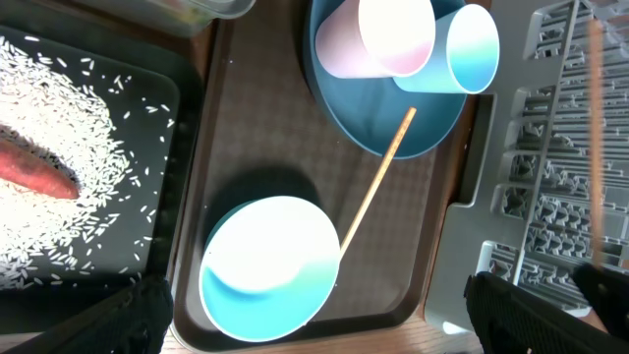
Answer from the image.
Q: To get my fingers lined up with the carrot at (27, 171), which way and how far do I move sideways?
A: 6.8 in to the left, approximately.
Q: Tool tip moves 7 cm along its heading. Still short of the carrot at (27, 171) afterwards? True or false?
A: True.
